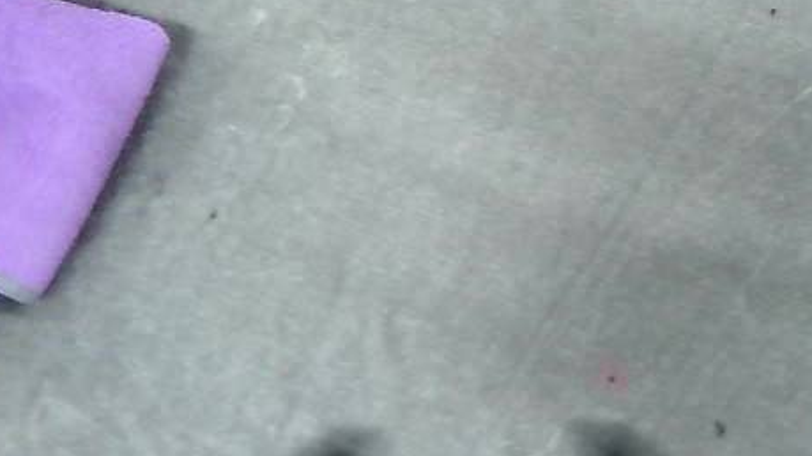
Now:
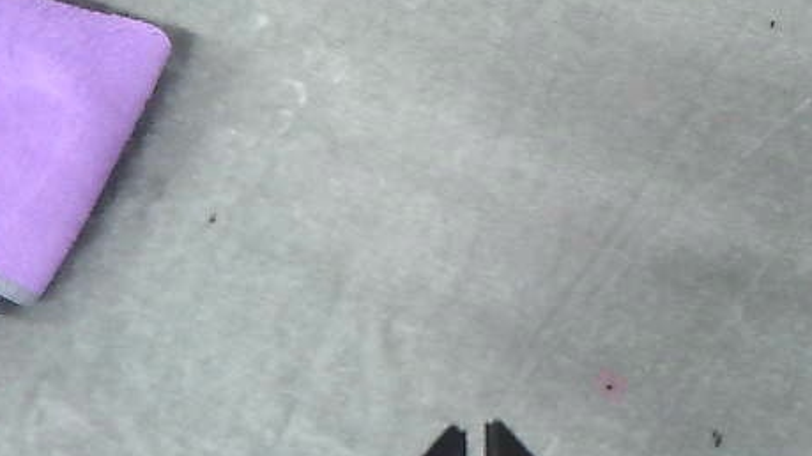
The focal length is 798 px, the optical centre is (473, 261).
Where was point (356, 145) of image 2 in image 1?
[355, 139]
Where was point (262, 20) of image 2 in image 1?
[261, 15]
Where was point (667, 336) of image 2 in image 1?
[669, 327]
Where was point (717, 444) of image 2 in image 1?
[720, 435]
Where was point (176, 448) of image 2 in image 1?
[178, 443]
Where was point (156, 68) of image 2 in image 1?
[155, 64]
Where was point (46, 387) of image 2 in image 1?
[49, 385]
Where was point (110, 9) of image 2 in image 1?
[108, 6]
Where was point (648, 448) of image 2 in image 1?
[651, 439]
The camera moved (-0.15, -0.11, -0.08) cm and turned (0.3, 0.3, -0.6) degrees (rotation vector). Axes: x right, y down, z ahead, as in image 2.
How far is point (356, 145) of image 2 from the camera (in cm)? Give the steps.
In image 1: (355, 139)
Lens distortion: small
Corrected for the turn = (355, 139) rotated by (-0.3, -0.3, 0.6) degrees = (352, 142)
Disparity in x = 352 − 356 = -4 px, too small to triangulate
Estimated depth ≈ 29.8 cm
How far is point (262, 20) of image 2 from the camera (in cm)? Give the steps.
In image 1: (261, 15)
Lens distortion: small
Corrected for the turn = (261, 15) rotated by (-0.3, -0.3, 0.6) degrees = (259, 17)
Disparity in x = 259 − 262 = -3 px, too small to triangulate
Estimated depth ≈ 31.6 cm
